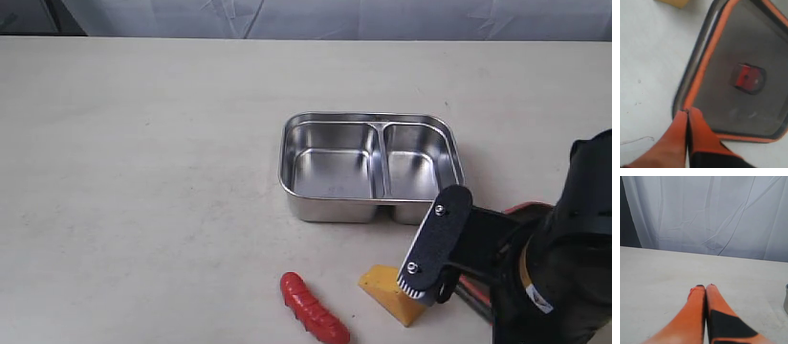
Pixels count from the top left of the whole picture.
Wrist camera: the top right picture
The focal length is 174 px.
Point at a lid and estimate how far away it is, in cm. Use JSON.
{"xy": [718, 68], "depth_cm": 21.8}
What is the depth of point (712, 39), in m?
0.191
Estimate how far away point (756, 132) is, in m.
0.289
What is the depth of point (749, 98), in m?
0.258
